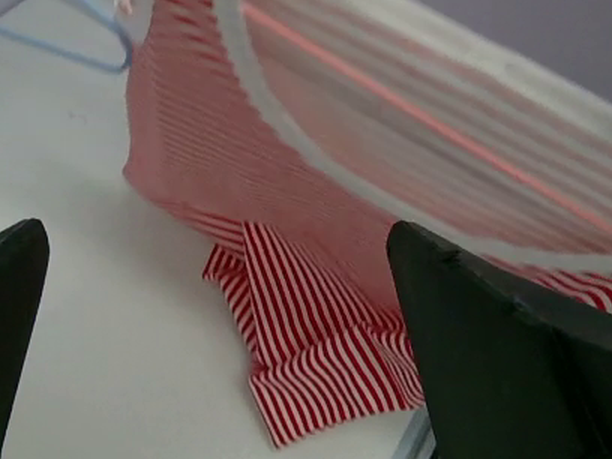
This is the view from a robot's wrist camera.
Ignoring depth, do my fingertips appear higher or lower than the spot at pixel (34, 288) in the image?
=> higher
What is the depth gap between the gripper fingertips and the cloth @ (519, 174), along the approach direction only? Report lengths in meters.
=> 0.064 meters
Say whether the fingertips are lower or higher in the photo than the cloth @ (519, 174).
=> lower
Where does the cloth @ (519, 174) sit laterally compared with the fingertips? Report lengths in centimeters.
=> right: 11.6 centimeters
